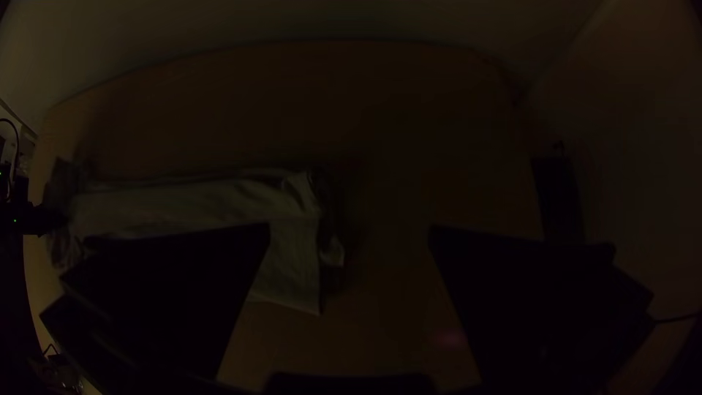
the spot at (270,351) camera distance: 217mm
the spot at (270,356) camera distance: 214mm
the spot at (472,159) camera distance: 311mm
